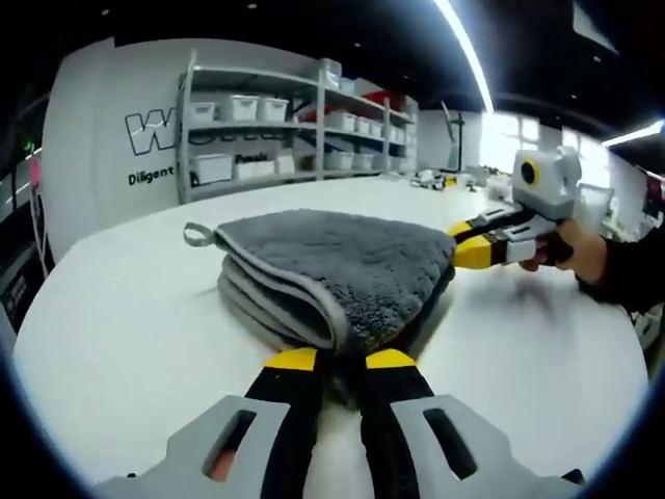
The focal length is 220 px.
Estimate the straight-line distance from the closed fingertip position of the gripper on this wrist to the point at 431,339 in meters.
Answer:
0.08

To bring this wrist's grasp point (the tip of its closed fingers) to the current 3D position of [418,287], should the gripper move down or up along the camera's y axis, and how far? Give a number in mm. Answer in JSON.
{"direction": "up", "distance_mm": 27}

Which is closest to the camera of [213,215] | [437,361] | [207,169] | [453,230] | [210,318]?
[437,361]

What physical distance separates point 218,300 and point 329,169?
297.1 cm

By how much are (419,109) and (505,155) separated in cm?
259.9

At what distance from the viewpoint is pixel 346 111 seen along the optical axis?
10.655ft

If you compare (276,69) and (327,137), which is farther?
(327,137)

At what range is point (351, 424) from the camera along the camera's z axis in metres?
0.09

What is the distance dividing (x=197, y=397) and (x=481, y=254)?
0.23m

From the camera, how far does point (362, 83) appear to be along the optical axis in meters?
3.44

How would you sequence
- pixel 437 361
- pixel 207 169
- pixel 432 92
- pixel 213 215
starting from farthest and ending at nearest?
pixel 432 92, pixel 207 169, pixel 213 215, pixel 437 361

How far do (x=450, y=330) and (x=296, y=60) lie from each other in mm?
3545

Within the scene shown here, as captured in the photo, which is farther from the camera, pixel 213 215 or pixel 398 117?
pixel 398 117

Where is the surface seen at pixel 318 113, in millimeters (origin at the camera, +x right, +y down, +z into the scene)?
(-204, -1516, 2147)

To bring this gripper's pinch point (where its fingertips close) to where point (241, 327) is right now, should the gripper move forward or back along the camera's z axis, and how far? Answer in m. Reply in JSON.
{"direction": "forward", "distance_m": 0.033}

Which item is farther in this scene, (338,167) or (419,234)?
(338,167)

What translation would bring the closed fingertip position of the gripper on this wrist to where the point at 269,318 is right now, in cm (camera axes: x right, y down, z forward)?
(-4.0, -0.6, 0.7)

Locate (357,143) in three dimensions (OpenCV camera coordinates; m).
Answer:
(0.397, -1.953, 3.781)

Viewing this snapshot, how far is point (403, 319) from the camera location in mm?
106

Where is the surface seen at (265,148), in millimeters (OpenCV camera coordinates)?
(-898, -1270, 2483)

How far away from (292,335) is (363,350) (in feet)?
0.15

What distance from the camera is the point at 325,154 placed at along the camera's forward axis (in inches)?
118.63

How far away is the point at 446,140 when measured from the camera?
15.374 feet

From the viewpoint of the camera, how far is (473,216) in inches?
20.26

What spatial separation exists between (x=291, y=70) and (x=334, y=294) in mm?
3401

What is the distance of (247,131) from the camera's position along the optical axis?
2215 mm

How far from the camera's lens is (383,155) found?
11.119ft
